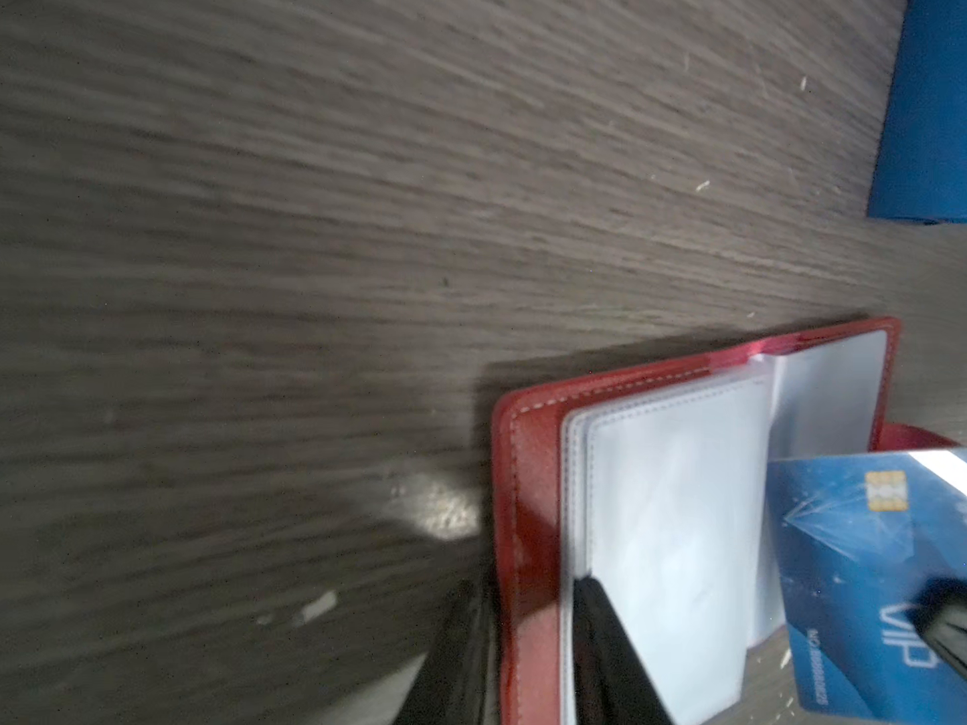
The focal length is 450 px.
If you had to nudge the blue card located at <876, 557> into the gripper's reach, which direction, right or left, in the camera frame would you nudge it?
left
Which side edge of the image, right or left, would the blue rack located at <940, 106> reach if pushed sideways along the longest route out?
left
Of the left or right border of the picture, which does the blue card located at <876, 557> sit nearer to?
right
